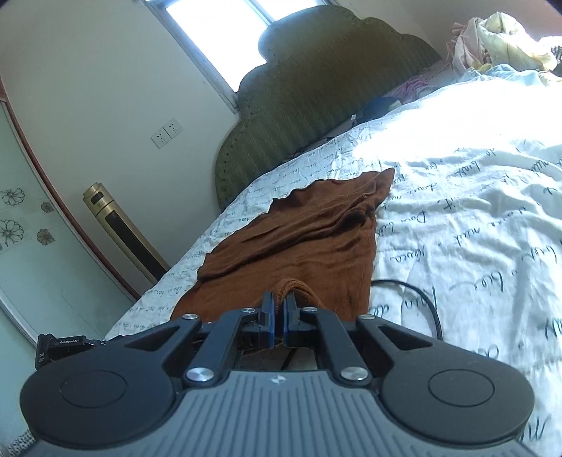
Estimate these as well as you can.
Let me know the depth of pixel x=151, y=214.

About 1.33 m

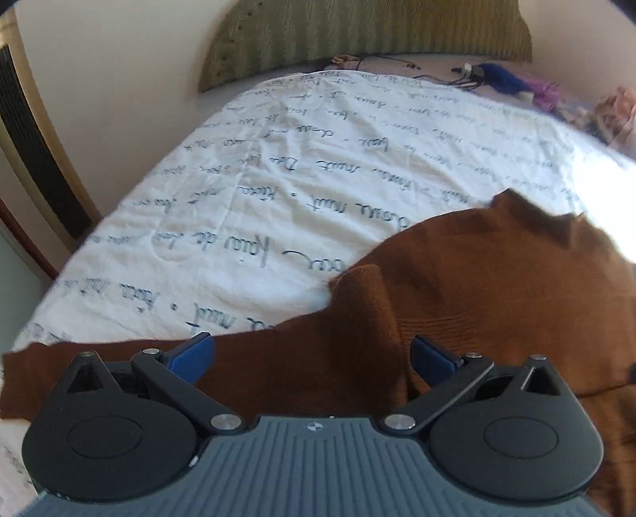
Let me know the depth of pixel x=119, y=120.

About 0.62 m

